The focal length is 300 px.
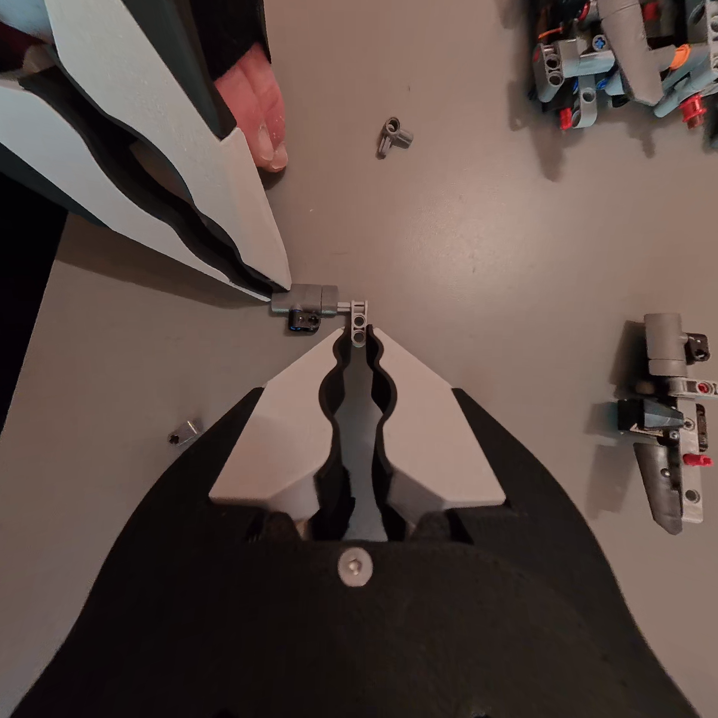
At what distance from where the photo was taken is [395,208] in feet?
0.505

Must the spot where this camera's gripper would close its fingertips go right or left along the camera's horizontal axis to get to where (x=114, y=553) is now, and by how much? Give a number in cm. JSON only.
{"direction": "left", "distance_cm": 4.5}

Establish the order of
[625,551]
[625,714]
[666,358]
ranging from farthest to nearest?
[625,551]
[666,358]
[625,714]

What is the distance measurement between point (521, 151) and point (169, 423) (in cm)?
22.8

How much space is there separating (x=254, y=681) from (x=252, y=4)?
0.164m

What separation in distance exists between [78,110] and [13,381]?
5.68 inches

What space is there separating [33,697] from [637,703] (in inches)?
3.06

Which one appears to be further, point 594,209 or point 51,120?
point 594,209

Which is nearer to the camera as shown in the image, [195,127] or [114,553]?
[114,553]

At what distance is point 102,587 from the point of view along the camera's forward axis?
5.0cm

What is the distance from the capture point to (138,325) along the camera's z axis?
0.498ft

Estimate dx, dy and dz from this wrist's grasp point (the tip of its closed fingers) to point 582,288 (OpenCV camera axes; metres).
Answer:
(0.117, -0.022, 0.007)

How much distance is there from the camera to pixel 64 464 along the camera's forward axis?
154 mm

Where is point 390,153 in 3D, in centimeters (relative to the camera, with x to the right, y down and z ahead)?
(1.6, -10.4, 15.2)

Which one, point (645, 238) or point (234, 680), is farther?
point (645, 238)

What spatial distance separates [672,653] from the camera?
170 millimetres

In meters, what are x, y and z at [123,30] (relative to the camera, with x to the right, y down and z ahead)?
(-0.057, -0.079, 0.072)

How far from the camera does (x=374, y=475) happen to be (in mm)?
151

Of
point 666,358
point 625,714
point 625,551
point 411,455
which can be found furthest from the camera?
point 625,551

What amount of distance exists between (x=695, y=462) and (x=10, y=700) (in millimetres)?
359

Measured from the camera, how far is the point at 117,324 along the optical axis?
151 millimetres

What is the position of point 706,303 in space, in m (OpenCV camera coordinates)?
(0.186, -0.030, 0.161)

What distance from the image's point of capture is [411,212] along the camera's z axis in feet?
0.506

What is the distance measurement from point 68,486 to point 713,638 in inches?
14.26

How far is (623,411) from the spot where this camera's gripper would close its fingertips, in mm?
140

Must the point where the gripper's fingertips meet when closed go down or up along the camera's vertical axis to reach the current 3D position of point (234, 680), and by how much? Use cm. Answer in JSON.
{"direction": "down", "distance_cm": 5.6}

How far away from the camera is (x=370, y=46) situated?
0.489 ft
